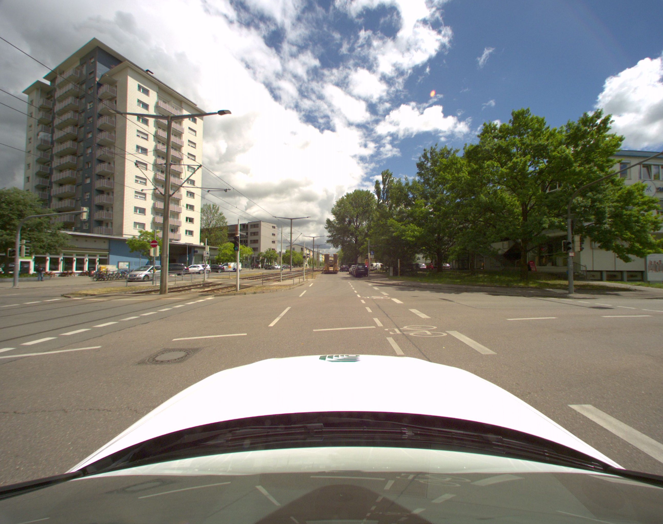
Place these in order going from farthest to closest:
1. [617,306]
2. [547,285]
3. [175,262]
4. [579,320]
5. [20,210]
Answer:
[175,262]
[20,210]
[547,285]
[617,306]
[579,320]

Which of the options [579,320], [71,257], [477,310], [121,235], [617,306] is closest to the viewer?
[579,320]

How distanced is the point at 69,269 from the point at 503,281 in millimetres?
57818

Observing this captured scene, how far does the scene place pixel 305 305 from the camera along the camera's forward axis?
968 cm

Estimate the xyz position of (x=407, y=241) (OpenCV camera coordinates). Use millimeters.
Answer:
(7456, -1988, 25939)

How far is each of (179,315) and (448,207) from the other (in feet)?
73.7

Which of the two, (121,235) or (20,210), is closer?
(20,210)

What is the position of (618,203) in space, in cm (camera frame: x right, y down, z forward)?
(1456, -291, 1279)

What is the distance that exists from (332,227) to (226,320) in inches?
2316

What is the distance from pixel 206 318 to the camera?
728cm

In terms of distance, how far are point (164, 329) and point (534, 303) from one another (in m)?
12.8

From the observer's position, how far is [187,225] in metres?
53.0

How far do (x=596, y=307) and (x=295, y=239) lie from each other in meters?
38.3

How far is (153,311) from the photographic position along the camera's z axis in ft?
28.2

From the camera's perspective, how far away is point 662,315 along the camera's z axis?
705cm

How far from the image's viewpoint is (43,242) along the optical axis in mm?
25372

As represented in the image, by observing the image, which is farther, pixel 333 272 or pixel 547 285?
pixel 333 272

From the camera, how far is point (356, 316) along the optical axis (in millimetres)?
7335

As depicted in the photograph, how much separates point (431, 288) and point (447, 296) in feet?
13.4

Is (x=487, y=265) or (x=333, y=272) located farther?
(x=333, y=272)

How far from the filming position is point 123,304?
999 cm

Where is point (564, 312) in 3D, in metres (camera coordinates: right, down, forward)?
(7.15, 1.60, 7.76)

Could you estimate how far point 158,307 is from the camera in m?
9.35
